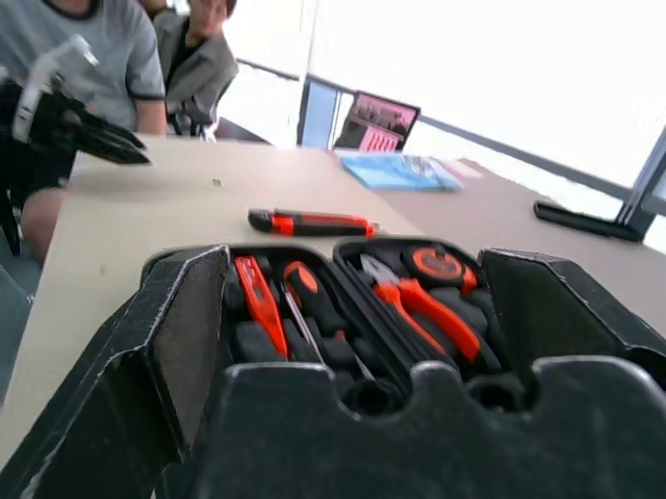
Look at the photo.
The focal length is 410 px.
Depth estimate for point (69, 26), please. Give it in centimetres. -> 96 centimetres
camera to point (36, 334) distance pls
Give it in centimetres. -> 26 centimetres
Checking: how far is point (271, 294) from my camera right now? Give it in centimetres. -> 29 centimetres
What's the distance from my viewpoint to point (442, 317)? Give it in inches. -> 12 inches
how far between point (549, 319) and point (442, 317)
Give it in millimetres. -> 236 millimetres
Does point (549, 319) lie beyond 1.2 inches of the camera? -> yes
